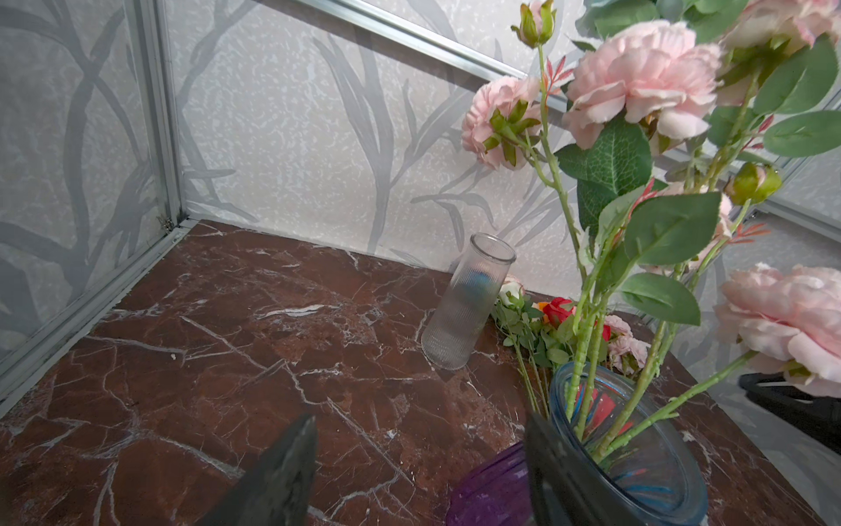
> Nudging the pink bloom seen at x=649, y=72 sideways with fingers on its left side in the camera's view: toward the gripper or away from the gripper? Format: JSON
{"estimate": "away from the gripper"}
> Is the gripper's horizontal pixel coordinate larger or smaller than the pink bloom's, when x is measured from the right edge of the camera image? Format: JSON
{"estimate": "larger"}
